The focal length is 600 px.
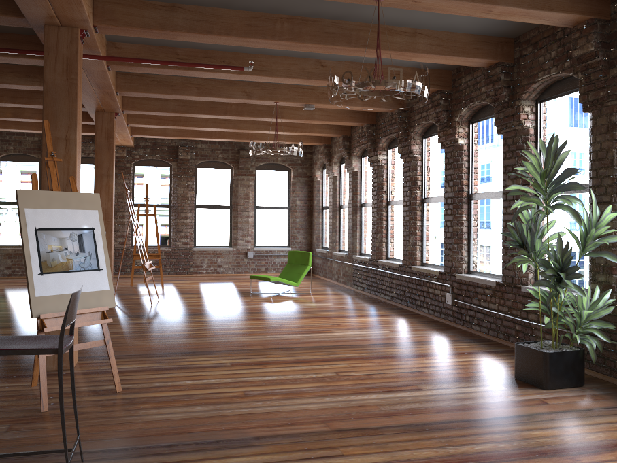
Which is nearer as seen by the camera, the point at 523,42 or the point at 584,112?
the point at 584,112

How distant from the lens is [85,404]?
448cm

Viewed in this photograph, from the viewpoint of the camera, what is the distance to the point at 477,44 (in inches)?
252

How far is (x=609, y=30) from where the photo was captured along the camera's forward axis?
509 cm

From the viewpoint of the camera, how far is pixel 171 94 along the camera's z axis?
8499 millimetres

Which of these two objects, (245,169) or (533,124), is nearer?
(533,124)

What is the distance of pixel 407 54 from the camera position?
20.5 ft

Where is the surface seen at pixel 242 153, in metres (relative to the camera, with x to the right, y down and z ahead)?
(-1.62, -1.91, 14.84)

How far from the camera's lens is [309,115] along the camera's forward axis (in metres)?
10.5

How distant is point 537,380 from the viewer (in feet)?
16.3

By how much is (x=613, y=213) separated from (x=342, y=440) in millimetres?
2752

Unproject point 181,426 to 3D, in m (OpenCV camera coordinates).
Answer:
(-0.83, 1.27, 4.00)

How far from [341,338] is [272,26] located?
3.52 meters

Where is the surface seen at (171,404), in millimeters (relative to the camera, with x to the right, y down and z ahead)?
(-1002, 1265, 4468)

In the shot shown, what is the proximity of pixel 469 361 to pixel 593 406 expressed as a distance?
5.07ft

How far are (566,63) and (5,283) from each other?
1153cm

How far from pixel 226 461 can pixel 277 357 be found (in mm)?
2611

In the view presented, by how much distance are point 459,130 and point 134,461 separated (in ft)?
19.4

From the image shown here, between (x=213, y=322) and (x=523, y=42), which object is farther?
(x=213, y=322)

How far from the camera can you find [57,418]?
4.15m

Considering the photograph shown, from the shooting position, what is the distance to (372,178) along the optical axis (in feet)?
36.4

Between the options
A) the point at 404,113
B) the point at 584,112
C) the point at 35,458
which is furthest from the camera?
the point at 404,113

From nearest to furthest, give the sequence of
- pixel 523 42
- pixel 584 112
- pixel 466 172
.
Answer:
pixel 584 112 < pixel 523 42 < pixel 466 172
